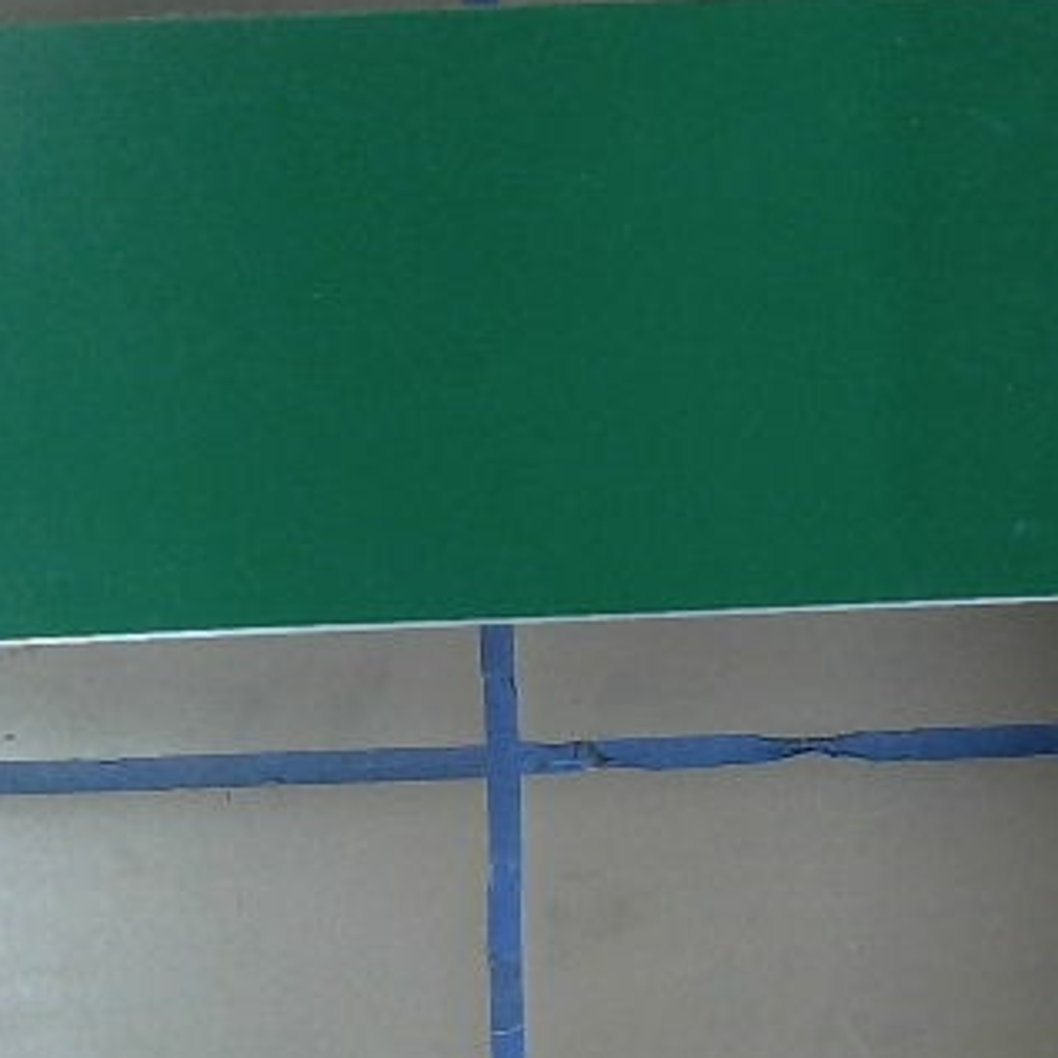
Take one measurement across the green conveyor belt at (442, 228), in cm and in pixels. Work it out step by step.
Physical size: about 14.7 cm
Opposite edges: (434, 16), (459, 619)
Apparent size = sqrt((459 - 434)^2 + (619 - 16)^2) = 604 px
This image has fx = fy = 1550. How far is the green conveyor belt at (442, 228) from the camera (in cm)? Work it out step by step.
Distance = focal length * physical size / apparent size = 1550 * 14.7 / 604 = 37.7 cm
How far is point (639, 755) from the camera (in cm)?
47.1
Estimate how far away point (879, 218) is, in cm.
38.6
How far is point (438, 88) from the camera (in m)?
0.380
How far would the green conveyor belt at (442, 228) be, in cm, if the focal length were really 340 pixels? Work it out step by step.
Distance = focal length * physical size / apparent size = 340 * 14.7 / 604 = 8.3 cm
